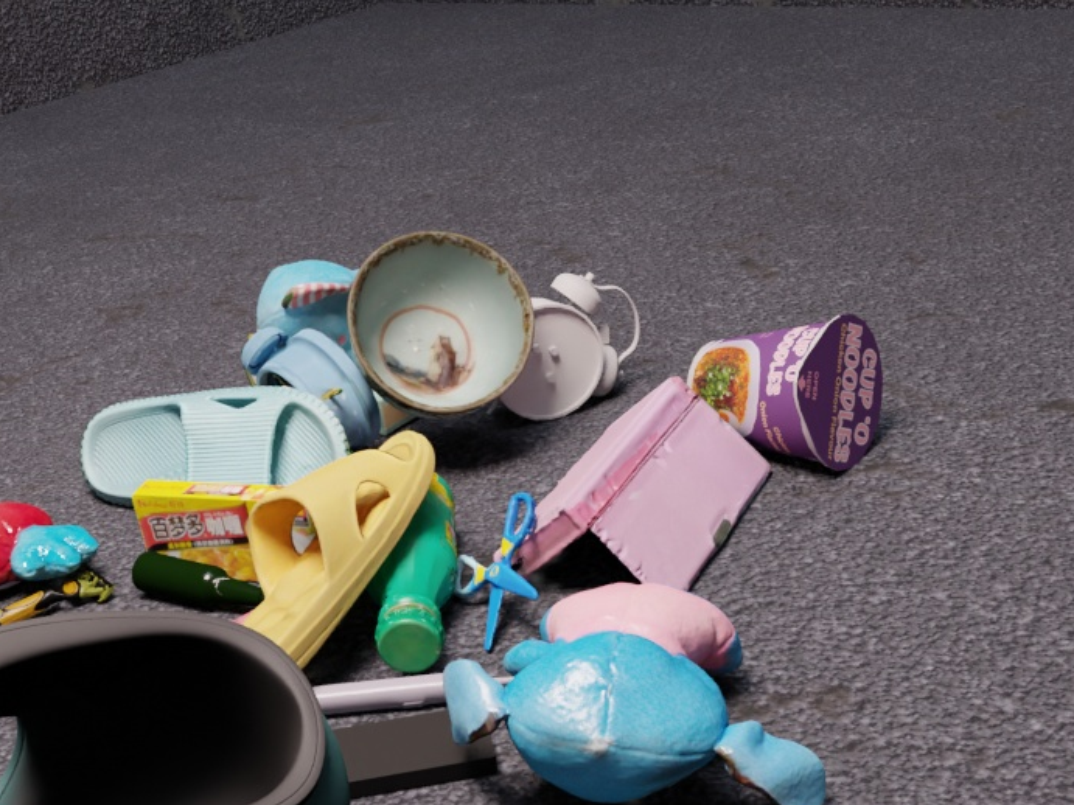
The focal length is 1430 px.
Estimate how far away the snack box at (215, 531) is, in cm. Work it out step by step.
Opposite edges: (136, 489), (278, 488)
Physical span across the line of sight ≈ 10.9 cm
Apparent span = √((278 − 136)² + (489 − 488)²) = 142 px
Distance = focal length × physical span / apparent span = 1430 × 10.9 / 142 = 109.8 cm
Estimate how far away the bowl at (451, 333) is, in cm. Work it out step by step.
Opposite edges: (347, 319), (533, 319)
Physical span across the line of sight ≈ 15.8 cm
Apparent span = 533 − 347 = 186 px
Distance = focal length × physical span / apparent span = 1430 × 15.8 / 186 = 121.5 cm
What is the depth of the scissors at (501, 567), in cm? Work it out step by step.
Opposite edges: (524, 492), (487, 650)
Physical span across the line of sight ≈ 11.5 cm
Apparent span = √((524 − 487)² + (650 − 492)²) = 162 px
Distance = focal length × physical span / apparent span = 1430 × 11.5 / 162 = 101.5 cm
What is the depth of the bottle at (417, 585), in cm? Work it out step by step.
Opposite edges: (437, 473), (397, 672)
Physical span across the line of sight ≈ 14.5 cm
Apparent span = √((437 − 397)² + (672 − 473)²) = 203 px
Distance = focal length × physical span / apparent span = 1430 × 14.5 / 203 = 102.1 cm
